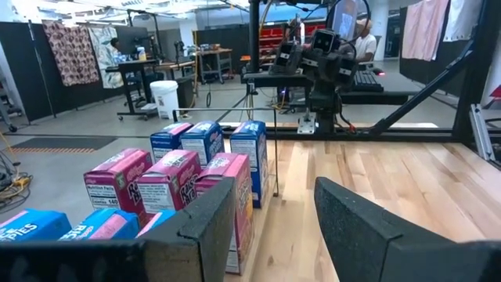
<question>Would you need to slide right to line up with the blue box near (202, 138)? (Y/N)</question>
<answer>N</answer>
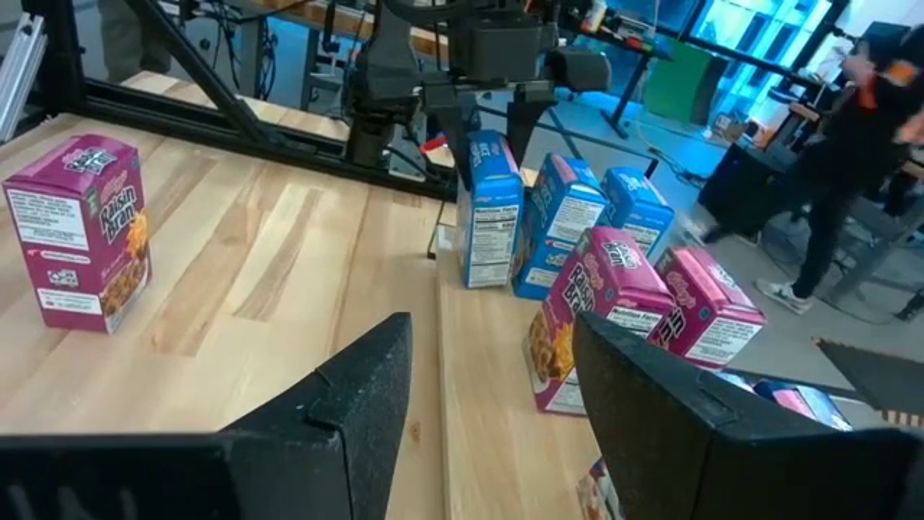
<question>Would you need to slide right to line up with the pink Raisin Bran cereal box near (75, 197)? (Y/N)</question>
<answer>N</answer>
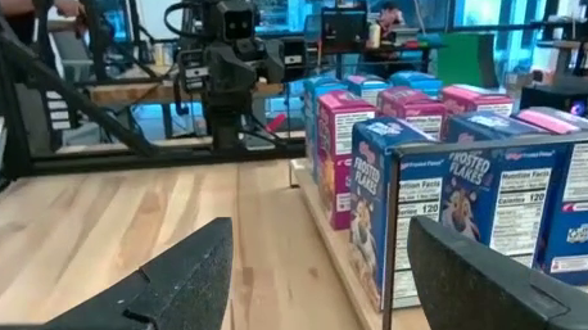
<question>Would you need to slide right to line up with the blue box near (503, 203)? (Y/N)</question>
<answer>Y</answer>
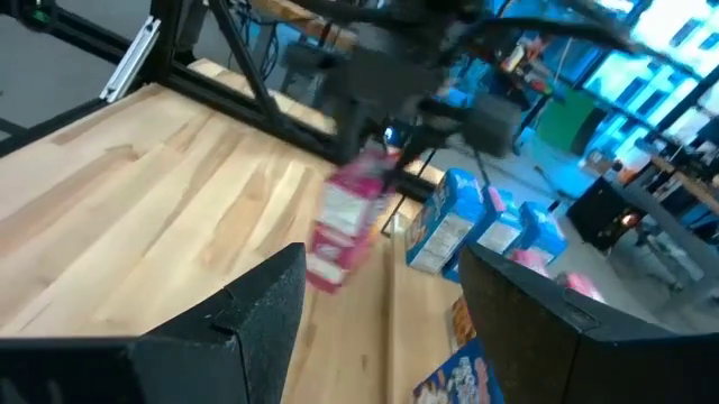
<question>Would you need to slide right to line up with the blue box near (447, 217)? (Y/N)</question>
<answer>Y</answer>
